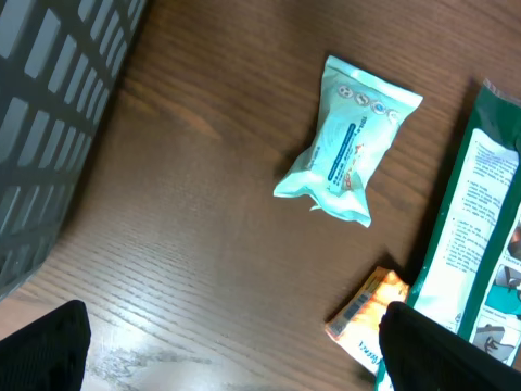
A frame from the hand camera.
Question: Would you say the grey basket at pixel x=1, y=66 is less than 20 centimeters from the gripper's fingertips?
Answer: Yes.

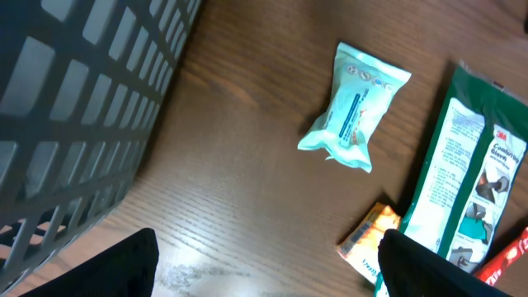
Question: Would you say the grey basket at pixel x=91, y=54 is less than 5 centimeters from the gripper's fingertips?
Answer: No.

